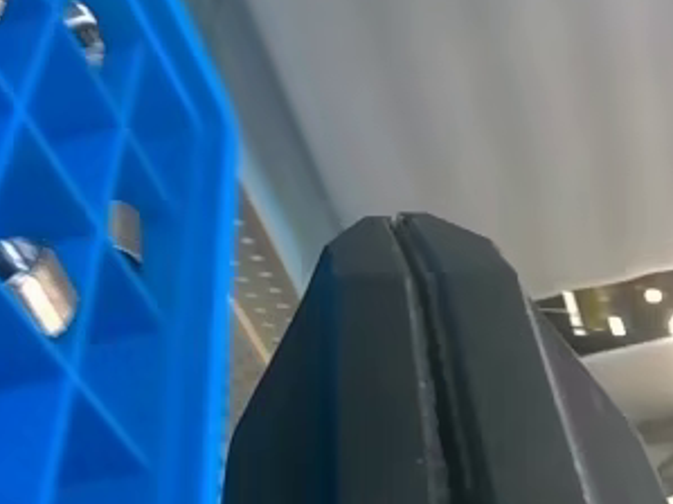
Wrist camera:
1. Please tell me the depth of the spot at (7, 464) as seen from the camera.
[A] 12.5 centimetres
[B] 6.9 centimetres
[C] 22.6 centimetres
C
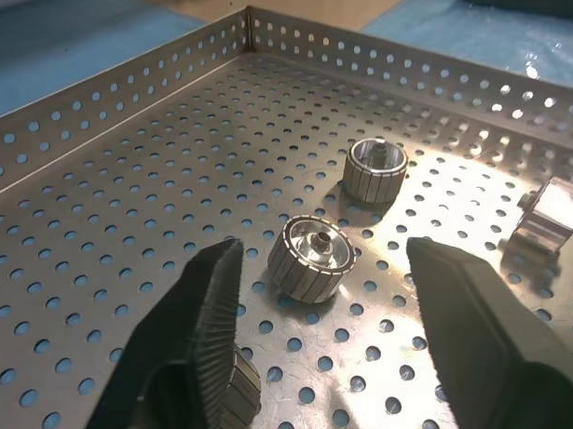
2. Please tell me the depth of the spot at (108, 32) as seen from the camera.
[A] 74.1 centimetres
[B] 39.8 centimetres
B
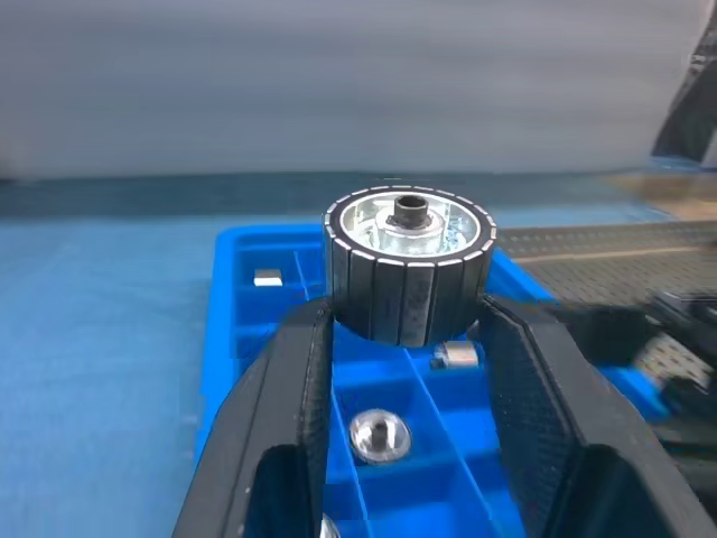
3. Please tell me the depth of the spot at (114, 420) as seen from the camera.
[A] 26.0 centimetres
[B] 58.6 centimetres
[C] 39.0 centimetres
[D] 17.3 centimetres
A
